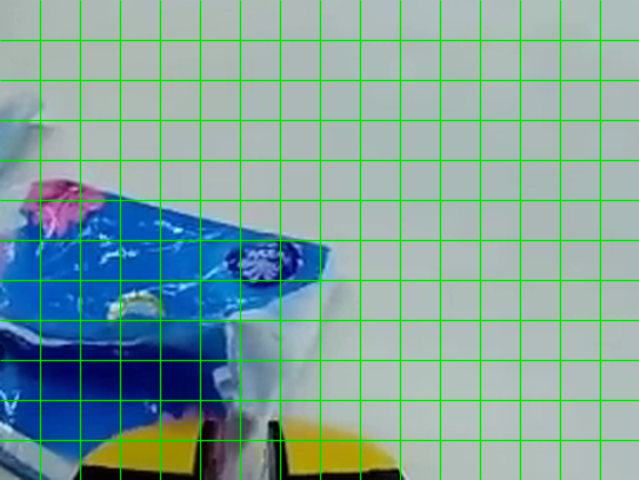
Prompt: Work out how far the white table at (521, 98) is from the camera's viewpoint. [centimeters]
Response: 20.3 cm

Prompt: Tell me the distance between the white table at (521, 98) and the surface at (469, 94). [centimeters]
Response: 2.4 cm

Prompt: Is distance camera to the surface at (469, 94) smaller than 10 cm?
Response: no

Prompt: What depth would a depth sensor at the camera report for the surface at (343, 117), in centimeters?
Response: 20.7 cm

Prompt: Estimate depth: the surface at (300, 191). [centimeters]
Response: 18.8 cm

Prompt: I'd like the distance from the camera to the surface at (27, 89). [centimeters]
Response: 25.4 cm

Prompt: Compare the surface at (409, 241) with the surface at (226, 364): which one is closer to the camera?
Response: the surface at (226, 364)

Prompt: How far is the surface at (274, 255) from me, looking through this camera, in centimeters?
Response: 14.6 cm

